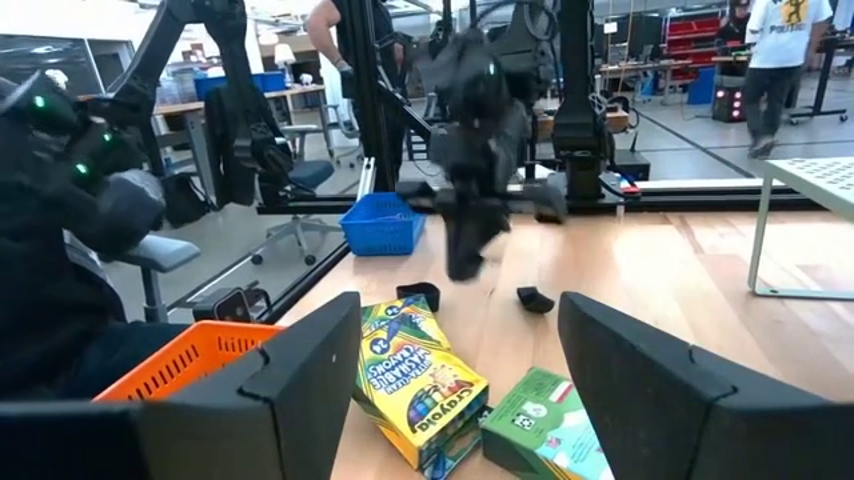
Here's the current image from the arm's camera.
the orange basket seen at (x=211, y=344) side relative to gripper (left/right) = left
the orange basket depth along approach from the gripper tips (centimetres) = 20.8
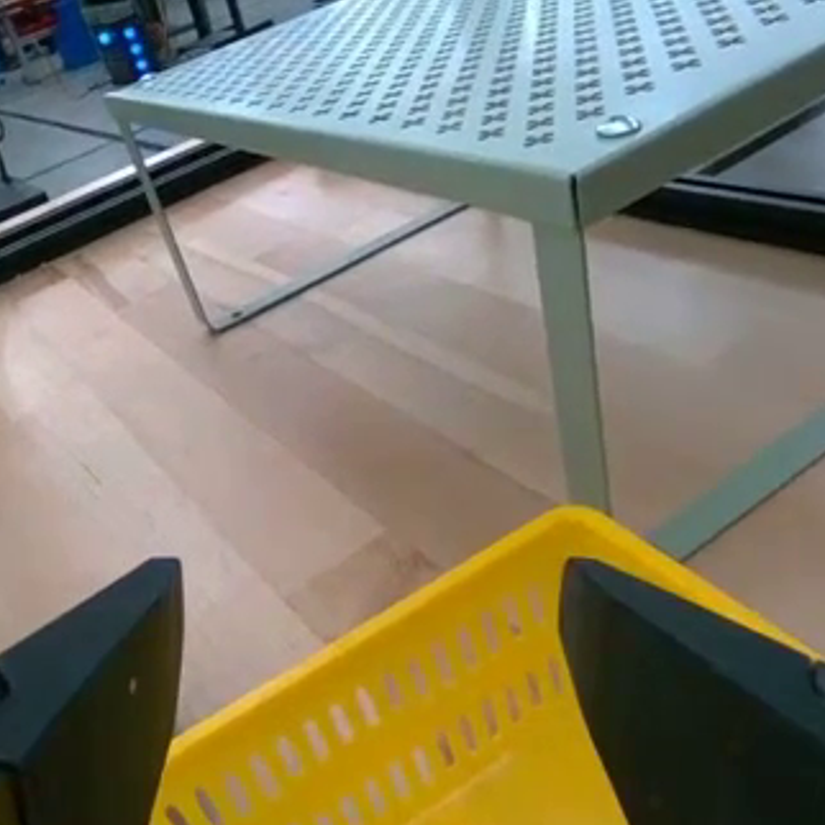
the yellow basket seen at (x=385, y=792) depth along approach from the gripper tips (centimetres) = 6.3
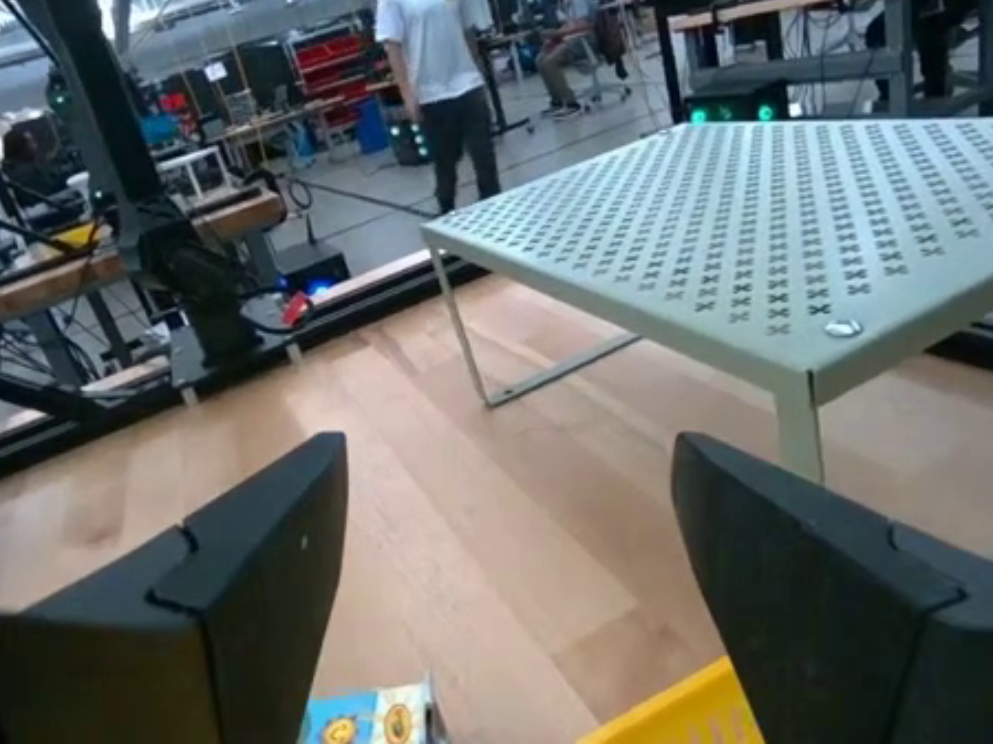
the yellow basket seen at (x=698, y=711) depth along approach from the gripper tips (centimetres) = 5.6
